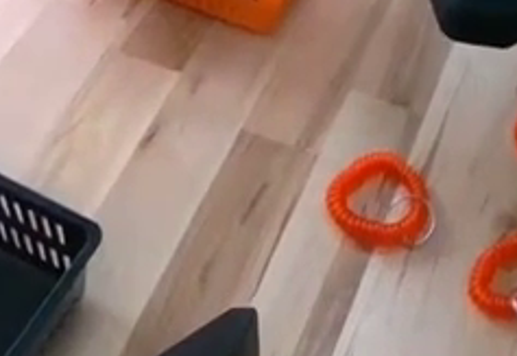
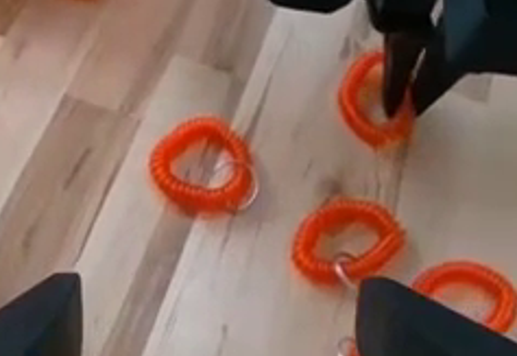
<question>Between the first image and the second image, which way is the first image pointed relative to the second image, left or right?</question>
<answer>left</answer>
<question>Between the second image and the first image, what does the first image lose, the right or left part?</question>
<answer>right</answer>
